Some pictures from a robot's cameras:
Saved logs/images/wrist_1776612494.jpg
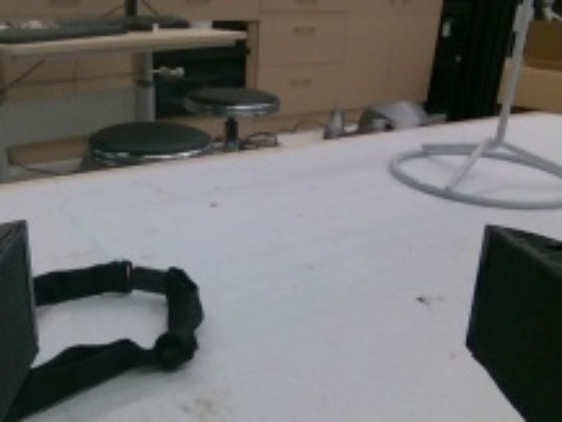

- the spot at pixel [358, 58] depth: 3.36 m
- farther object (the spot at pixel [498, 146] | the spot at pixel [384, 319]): the spot at pixel [498, 146]
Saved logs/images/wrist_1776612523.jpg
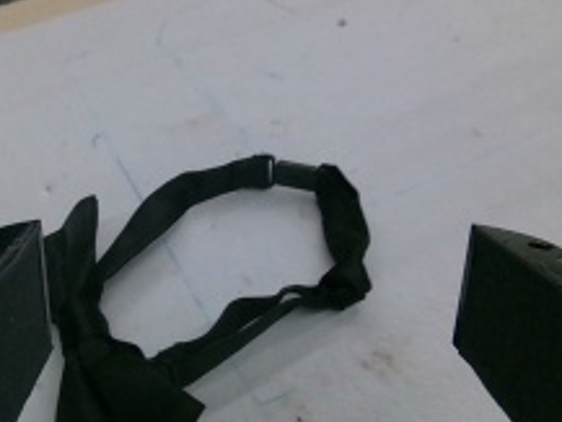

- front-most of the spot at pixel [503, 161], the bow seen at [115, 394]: the bow seen at [115, 394]
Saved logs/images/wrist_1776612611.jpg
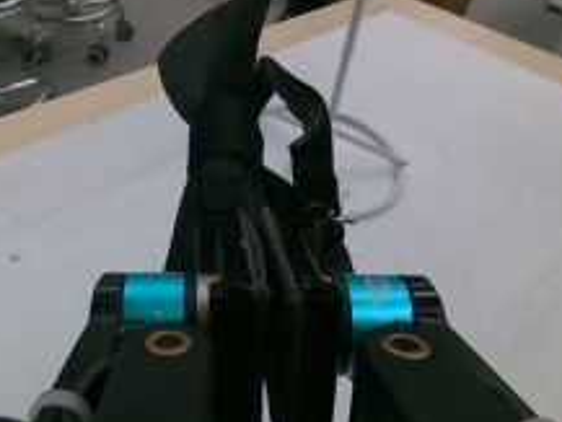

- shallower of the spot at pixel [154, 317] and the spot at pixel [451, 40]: the spot at pixel [154, 317]
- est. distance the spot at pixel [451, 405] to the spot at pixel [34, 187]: 0.34 m
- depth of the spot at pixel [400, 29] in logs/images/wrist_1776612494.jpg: 3.50 m
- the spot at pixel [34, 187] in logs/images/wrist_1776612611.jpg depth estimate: 0.35 m
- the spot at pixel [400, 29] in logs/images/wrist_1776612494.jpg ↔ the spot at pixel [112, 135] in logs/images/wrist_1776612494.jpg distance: 2.56 m
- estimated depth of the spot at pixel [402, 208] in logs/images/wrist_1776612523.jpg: 0.23 m
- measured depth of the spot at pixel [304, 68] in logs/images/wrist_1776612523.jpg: 0.29 m
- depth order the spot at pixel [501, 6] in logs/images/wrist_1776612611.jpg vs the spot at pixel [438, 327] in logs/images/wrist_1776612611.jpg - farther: the spot at pixel [501, 6] in logs/images/wrist_1776612611.jpg
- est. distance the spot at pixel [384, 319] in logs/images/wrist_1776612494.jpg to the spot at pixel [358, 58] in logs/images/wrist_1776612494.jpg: 3.26 m
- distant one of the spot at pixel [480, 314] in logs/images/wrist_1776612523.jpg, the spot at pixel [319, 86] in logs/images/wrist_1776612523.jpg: the spot at pixel [319, 86] in logs/images/wrist_1776612523.jpg
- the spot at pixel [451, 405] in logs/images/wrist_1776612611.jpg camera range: 0.06 m
